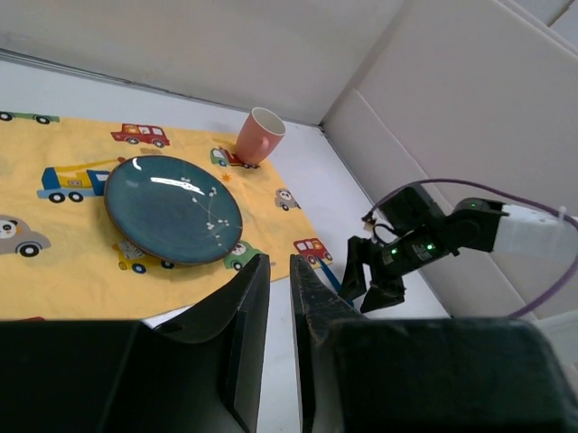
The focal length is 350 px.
Which is the far one, the point at x=540, y=260 or the point at x=330, y=137?
Answer:
point at x=330, y=137
Using depth, how far is the point at x=99, y=81 from the point at x=3, y=127 in mm? Digits only.
Answer:
226
closer one? the point at x=177, y=28 / the point at x=382, y=157
Answer:
point at x=177, y=28
